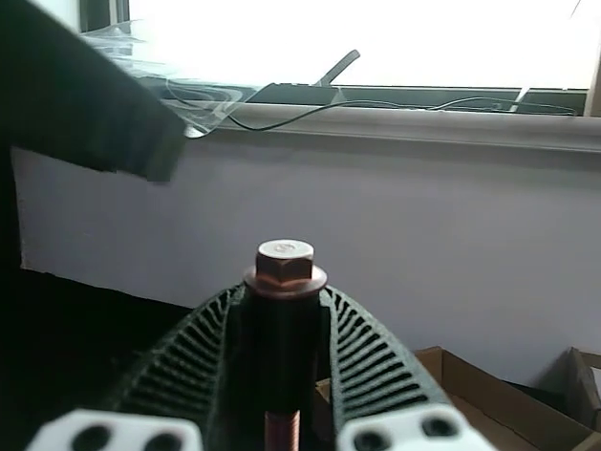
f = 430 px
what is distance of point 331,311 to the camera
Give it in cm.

11.9

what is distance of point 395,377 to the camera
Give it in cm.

9.0

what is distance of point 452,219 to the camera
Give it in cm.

45.7

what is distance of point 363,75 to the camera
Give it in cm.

65.2

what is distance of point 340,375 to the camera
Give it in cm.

9.1

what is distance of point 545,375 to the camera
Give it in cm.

45.4

